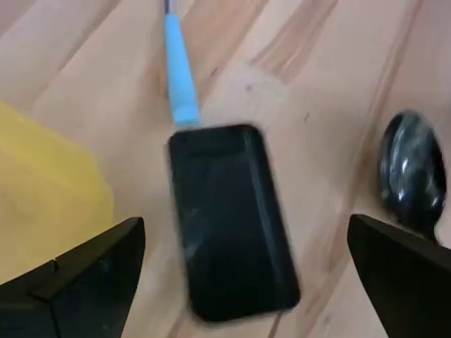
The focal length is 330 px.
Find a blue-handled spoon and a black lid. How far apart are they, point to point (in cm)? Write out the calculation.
Blue-handled spoon: at (177, 68), depth: about 19.1 cm
Black lid: at (233, 218), depth: about 9.3 cm
Gap in the image plane: about 8.1 cm
Depth gap = 19.1 - 9.3 = 9.8 cm
Distance = sqrt(gap in the image plane^2 + depth gap^2) = sqrt(8.1^2 + 9.8^2) = 12.7 cm
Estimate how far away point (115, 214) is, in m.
0.172
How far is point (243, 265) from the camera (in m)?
0.089
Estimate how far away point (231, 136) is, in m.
0.101
